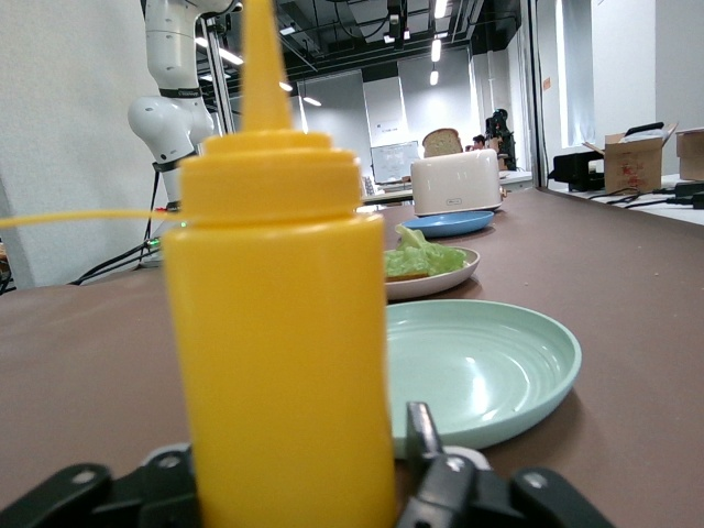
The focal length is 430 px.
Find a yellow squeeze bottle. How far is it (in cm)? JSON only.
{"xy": [275, 266], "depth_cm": 7.7}
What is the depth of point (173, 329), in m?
0.497
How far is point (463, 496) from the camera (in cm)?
9.9
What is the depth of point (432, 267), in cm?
49.0
